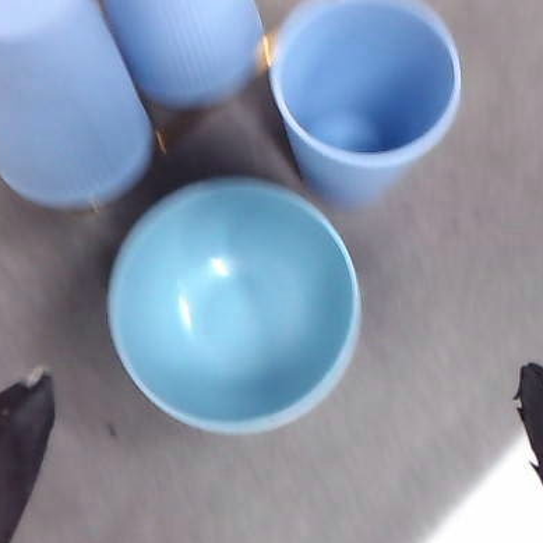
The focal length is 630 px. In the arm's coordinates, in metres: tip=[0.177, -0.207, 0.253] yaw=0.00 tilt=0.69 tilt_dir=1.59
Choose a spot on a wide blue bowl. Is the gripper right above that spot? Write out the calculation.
Wide blue bowl: pixel (236, 307)
Going straight down, the gripper lands at: (301, 429)
Error right in the image ≈ -0.035 m
Error up in the image ≈ 0.066 m
Image right, in the arm's axes = (cos(yaw), sin(yaw)) = (cos(0.00), sin(0.00)) = (1.000, 0.000)
Image up, in the arm's axes = (-sin(yaw), cos(yaw)) = (0.000, 1.000)
Move = error right · image right + error up · image up = -0.035 · (1.000, 0.000) + 0.066 · (0.000, 1.000) = (-0.035, 0.066) m
Goal = tip + move = (0.177, -0.207) + (-0.035, 0.066) = (0.142, -0.141) m
Distance to move = √((-0.035)² + 0.066²) = 0.075 m
Lined up (within 0.02 m)? 0.075 ≥ 0.02, so no
